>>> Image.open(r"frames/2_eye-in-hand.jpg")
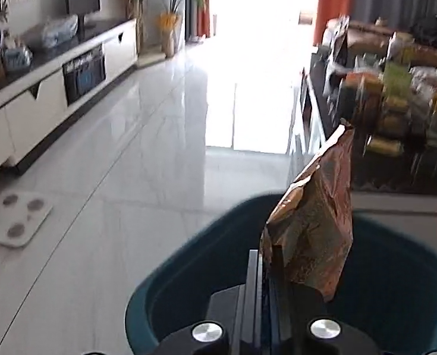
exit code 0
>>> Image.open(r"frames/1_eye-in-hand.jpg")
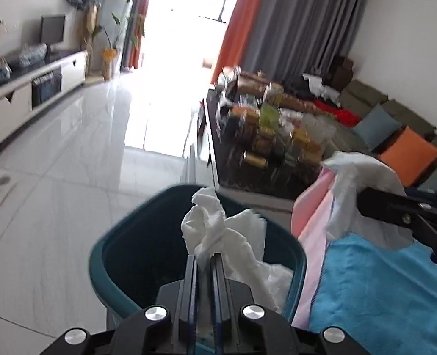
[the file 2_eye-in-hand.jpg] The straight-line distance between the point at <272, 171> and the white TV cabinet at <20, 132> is 118 centimetres.
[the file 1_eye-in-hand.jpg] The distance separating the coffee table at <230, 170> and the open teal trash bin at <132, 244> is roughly 71 centimetres.
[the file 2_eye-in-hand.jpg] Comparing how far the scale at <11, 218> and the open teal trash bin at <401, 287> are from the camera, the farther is the scale.
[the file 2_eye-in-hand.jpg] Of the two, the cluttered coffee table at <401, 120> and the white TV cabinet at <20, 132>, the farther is the white TV cabinet.
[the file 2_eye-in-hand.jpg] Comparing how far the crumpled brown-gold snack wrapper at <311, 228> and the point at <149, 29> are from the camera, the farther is the point at <149, 29>.
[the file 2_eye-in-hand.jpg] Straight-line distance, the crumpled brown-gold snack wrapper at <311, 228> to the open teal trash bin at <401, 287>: 23 centimetres.
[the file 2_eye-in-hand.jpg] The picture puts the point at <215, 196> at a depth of 147 centimetres.
